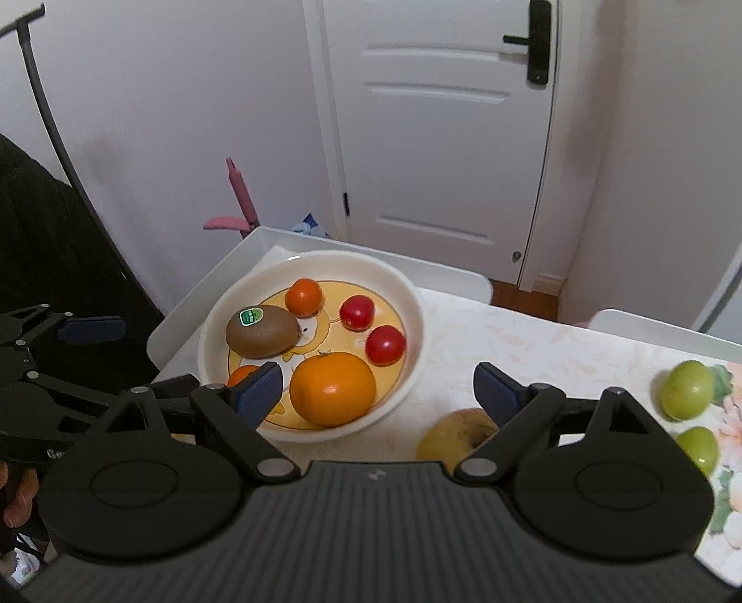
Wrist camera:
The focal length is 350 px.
**With the orange near [333, 388] as the destination, does the white bowl near [348, 266] travel closer to the camera or farther from the camera? Answer in JSON.**
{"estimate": "closer"}

**Which direction in the image, down or up, should the orange near [333, 388] be moved toward the white bowl near [348, 266]? Answer in JSON.**
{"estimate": "up"}

**Would the gripper, opening to 100 millimetres, be wide enough for the orange near [333, 388]? Answer in JSON.**
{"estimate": true}

